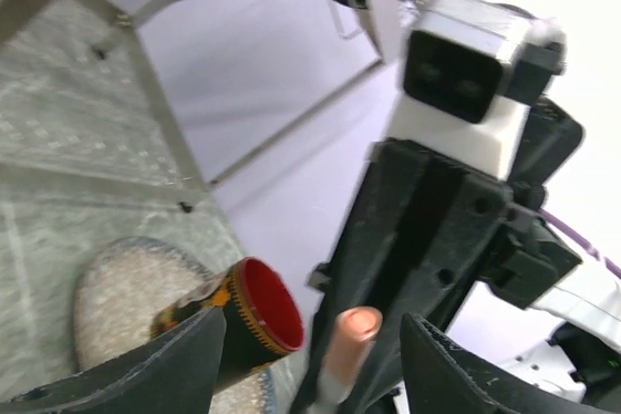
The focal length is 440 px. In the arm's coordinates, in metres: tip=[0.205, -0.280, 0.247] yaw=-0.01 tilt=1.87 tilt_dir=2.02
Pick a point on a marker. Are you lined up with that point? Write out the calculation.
Marker: at (358, 325)
Going straight down, the gripper lands at: (311, 319)
Offset right in the image: about 0.007 m
Offset up in the image: about -0.008 m
Image right, in the arm's axes = (cos(yaw), sin(yaw)) = (cos(-0.01), sin(-0.01)) = (1.000, -0.010)
Image up, in the arm's axes = (-sin(yaw), cos(yaw)) = (0.010, 1.000)
Move = offset right * image right + offset up * image up = 0.007 * (1.000, -0.010) + (-0.008) * (0.010, 1.000) = (0.007, -0.008) m
New position = tip + move = (0.205, -0.280) + (0.007, -0.008) = (0.212, -0.288) m
Distance to move = sqrt(0.007^2 + (-0.008)^2) = 0.011 m
Lined up (within 0.02 m)? 0.011 < 0.02, so yes
